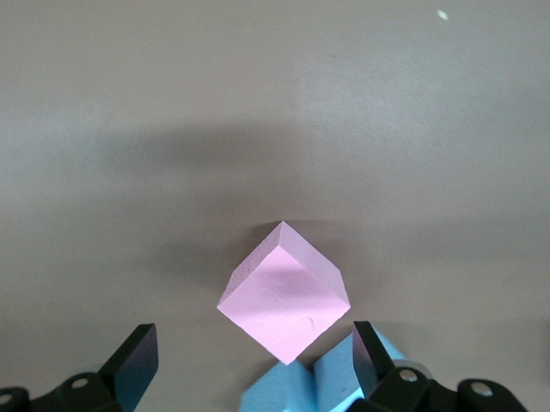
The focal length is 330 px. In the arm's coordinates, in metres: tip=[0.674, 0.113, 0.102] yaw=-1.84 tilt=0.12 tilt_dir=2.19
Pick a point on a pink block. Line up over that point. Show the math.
Pink block: pixel (285, 295)
Where the gripper would land: (265, 286)
Gap right in the picture ≈ 0.013 m
Gap up in the picture ≈ -0.006 m
Picture right, in the arm's axes = (cos(yaw), sin(yaw)) = (cos(-1.84), sin(-1.84)) = (-0.266, -0.964)
Picture up, in the arm's axes = (-sin(yaw), cos(yaw)) = (0.964, -0.266)
Move = gap right × picture right + gap up × picture up = 0.013 × (-0.266, -0.964) + (-0.006) × (0.964, -0.266) = (-0.009, -0.011) m
Target = tip + move = (0.674, 0.113) + (-0.009, -0.011) = (0.665, 0.102) m
Distance to move = √((-0.009)² + (-0.011)²) = 0.014 m
Already lined up (within 0.02 m)? 0.014 < 0.02, so yes
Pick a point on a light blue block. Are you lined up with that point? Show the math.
Light blue block: pixel (285, 390)
Where the gripper would land: (265, 286)
Gap right in the picture ≈ 0.012 m
Gap up in the picture ≈ -0.095 m
Picture right, in the arm's axes = (cos(yaw), sin(yaw)) = (cos(-1.84), sin(-1.84)) = (-0.266, -0.964)
Picture up, in the arm's axes = (-sin(yaw), cos(yaw)) = (0.964, -0.266)
Move = gap right × picture right + gap up × picture up = 0.012 × (-0.266, -0.964) + (-0.095) × (0.964, -0.266) = (-0.095, 0.014) m
Target = tip + move = (0.674, 0.113) + (-0.095, 0.014) = (0.579, 0.127) m
Distance to move = √((-0.095)² + 0.014²) = 0.096 m
Lined up (within 0.02 m)? 0.096 ≥ 0.02, so no
